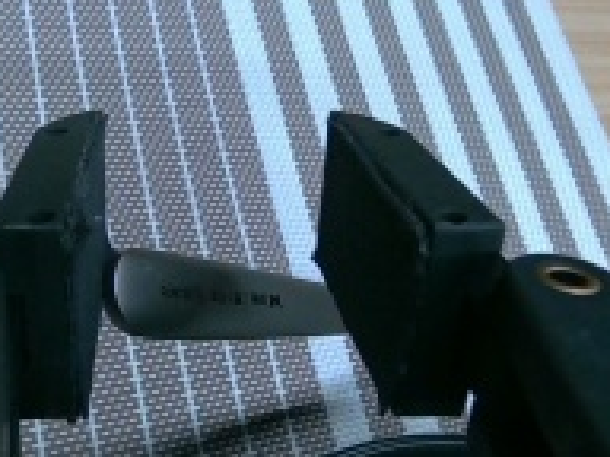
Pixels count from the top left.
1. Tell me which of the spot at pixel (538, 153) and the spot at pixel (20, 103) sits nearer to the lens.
The spot at pixel (20, 103).
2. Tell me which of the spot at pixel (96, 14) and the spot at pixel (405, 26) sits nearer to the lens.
The spot at pixel (96, 14).
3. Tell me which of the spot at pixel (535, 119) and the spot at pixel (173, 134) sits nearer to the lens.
The spot at pixel (173, 134).
